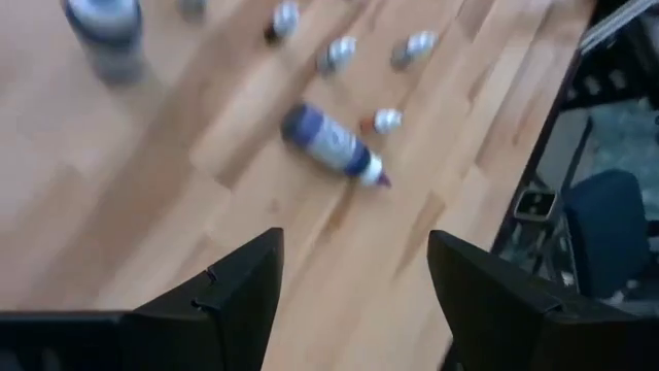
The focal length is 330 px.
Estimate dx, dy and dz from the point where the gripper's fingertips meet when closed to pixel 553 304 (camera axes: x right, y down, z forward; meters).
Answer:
(0.031, 0.002, -0.049)

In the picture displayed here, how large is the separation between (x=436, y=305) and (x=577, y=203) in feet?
3.19

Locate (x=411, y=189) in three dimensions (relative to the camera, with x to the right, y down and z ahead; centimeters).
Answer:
(8.8, 0.0, 37.1)

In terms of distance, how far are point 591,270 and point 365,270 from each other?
117.5 cm

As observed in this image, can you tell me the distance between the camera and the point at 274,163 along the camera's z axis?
0.29 m

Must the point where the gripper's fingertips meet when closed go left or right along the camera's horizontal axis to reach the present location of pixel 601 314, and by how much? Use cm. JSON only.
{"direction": "right", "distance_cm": 3.7}

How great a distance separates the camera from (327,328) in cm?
32.1

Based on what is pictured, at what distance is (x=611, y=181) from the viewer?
119.0 centimetres

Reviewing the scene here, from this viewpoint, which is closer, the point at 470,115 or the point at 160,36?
the point at 160,36

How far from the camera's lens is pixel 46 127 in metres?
0.22

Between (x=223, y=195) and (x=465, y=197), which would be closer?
(x=223, y=195)

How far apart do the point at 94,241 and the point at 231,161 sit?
111mm

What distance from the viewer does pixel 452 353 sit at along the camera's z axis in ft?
1.34

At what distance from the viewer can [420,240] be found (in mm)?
379

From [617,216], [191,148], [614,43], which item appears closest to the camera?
[191,148]

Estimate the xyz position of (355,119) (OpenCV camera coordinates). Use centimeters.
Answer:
(2.4, -7.0, 33.4)

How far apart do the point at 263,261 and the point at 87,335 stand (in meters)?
0.05

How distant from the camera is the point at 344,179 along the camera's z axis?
0.33 metres

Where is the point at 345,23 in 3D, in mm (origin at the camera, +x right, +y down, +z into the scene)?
(13, -163, 328)

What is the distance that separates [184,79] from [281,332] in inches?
8.95

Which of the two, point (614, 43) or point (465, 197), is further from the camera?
point (614, 43)

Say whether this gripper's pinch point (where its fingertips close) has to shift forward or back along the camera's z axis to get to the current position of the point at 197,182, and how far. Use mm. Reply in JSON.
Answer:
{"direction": "forward", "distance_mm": 152}

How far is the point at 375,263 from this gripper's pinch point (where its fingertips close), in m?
0.25

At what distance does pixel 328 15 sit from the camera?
31.9cm

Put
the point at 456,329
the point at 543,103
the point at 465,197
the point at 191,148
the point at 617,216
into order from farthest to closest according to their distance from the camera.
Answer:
the point at 617,216 → the point at 543,103 → the point at 465,197 → the point at 191,148 → the point at 456,329

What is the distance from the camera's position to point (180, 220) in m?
0.26

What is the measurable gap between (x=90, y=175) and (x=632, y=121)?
366.7cm
